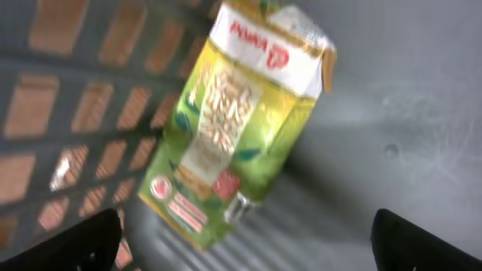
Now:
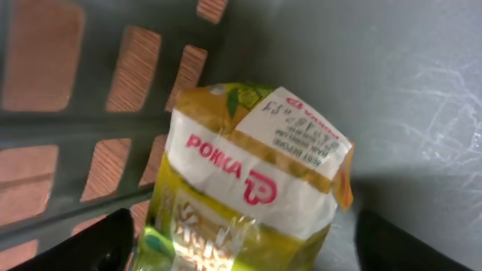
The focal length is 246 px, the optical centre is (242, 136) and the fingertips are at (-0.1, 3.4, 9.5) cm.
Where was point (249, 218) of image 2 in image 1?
[267, 78]
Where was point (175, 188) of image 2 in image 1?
[214, 63]
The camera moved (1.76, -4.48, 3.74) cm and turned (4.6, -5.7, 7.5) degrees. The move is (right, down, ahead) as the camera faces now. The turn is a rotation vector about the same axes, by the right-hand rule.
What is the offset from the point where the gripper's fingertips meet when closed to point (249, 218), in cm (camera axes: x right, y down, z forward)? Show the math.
Match in image 1: (267, 78)
Lens distortion: small
With the camera's turn undone = (267, 78) rotated by (-4.6, 5.7, -7.5) degrees = (285, 93)
Disparity in y = 93 − 218 = -125 px
Pixels from centre = 93 − 136 = -43 px
Depth = (focal length × move down − pixels from centre × move ahead) / disparity = (246 × (-4.48) − (-43) × 3.74) / (-125) = (-1102.08 − (-160.82)) / (-125) = -941.26 / (-125) = 7.5 cm
Right of the camera = (x − centre x) × depth / focal length = (249 − 242) × 7.5 / 246 = 0.2 cm
Down from the camera = (y − centre y) × depth / focal length = (218 − 136) × 7.5 / 246 = 2.5 cm
From the fingertips = (right, down, depth) − fingertips = (0.2, 2.5, 7.5) − (-0.1, 3.4, 9.5) = (0.3, -0.9, -2.0) cm
Between the fingers? maybe
